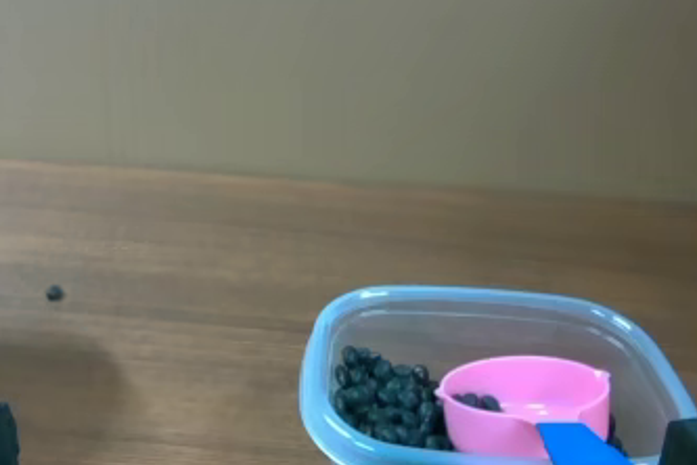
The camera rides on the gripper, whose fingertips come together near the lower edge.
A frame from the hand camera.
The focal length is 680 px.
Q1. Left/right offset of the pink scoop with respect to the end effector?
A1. Right 3.8 inches

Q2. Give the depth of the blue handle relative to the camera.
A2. 9.3 inches

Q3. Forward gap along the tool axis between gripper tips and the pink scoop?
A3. 7.5 inches

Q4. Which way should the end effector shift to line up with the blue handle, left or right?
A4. Right

